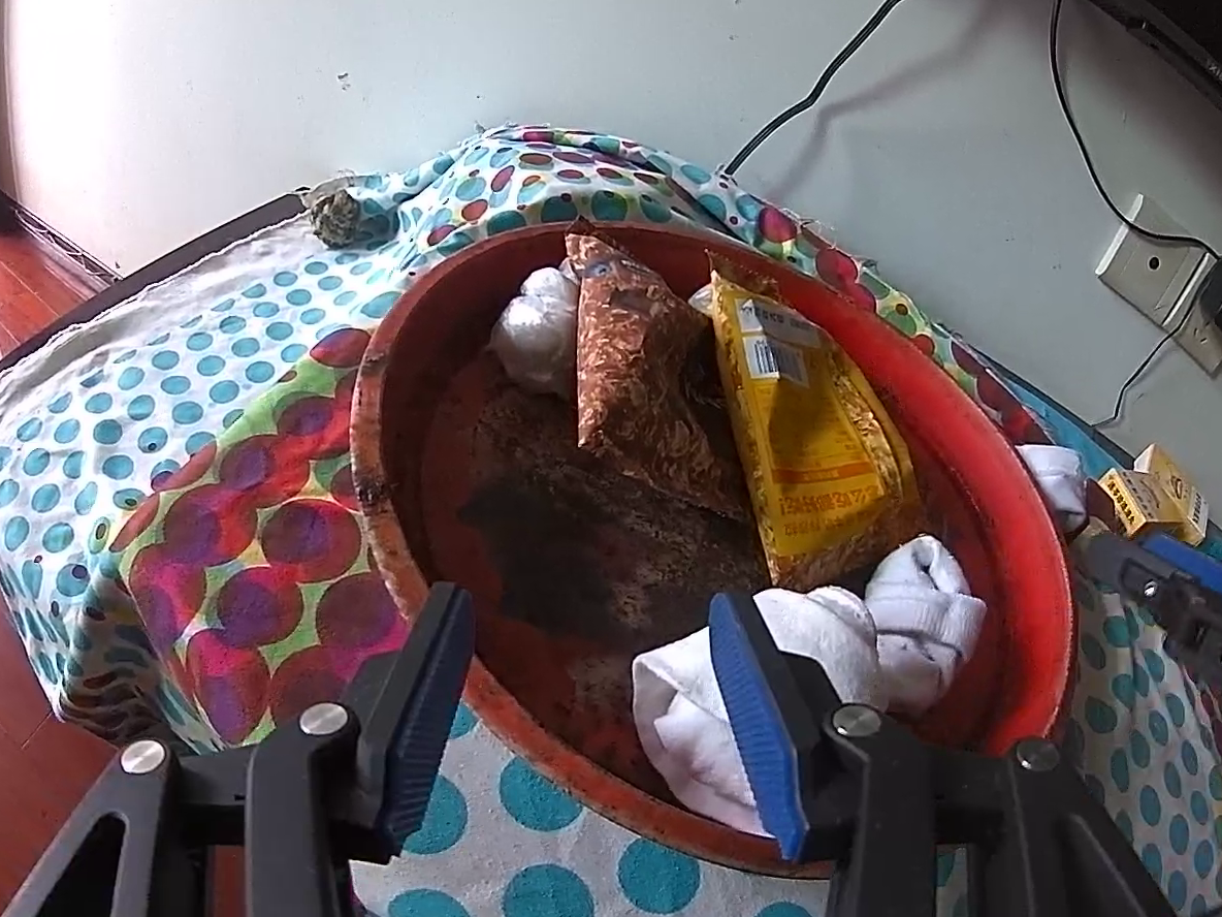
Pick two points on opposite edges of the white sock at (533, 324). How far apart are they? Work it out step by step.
Physical size: about 5.3 cm
Endpoints: (531, 389), (536, 269)
Apparent size = sqrt((536 - 531)^2 + (389 - 269)^2) = 120 px
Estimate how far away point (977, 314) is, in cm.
46.1
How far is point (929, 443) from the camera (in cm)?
33.5
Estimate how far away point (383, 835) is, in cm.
6.1
